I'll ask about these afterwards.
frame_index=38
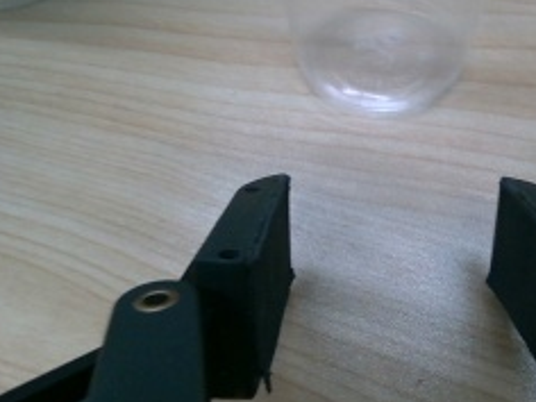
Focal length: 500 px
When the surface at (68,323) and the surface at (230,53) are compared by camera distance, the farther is the surface at (230,53).
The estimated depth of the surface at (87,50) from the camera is 165 millimeters.
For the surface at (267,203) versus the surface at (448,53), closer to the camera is the surface at (267,203).
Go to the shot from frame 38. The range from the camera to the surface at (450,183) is 120 millimeters.
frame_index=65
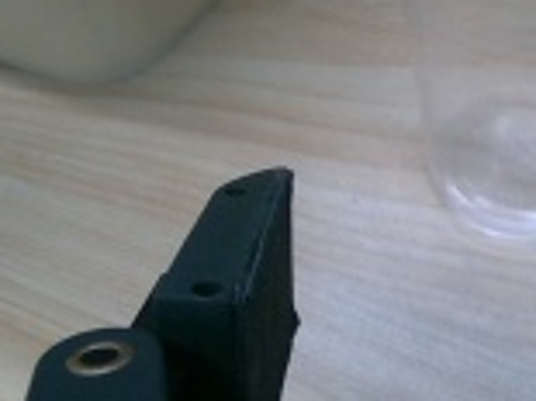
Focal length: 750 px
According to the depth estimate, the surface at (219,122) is 219 millimeters from the camera.
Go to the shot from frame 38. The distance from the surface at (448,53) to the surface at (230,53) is 68 millimeters.
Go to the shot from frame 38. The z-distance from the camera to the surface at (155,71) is 156 millimeters.
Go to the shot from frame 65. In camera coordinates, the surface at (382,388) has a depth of 163 millimeters.
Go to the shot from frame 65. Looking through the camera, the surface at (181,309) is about 74 millimeters away.
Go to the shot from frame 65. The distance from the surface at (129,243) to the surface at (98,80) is 61 millimeters.
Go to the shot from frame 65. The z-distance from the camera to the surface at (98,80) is 235 millimeters.
